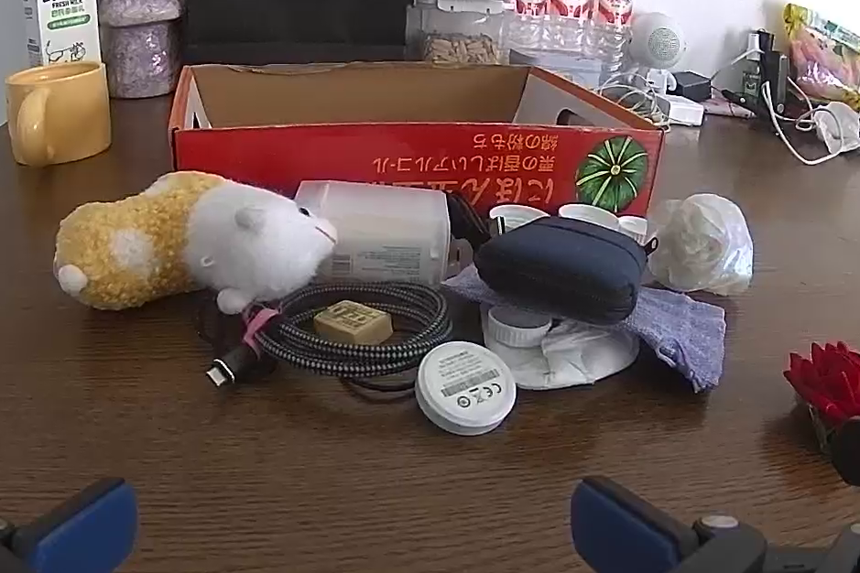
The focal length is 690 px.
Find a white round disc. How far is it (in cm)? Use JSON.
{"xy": [465, 388], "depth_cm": 26.7}
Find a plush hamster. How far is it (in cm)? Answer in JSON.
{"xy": [195, 240], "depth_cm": 30.5}
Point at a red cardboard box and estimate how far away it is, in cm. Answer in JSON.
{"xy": [415, 153], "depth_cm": 40.2}
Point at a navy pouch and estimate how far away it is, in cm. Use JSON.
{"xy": [561, 267], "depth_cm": 26.9}
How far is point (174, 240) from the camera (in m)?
0.32
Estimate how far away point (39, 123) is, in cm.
48.5
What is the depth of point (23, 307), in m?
0.34
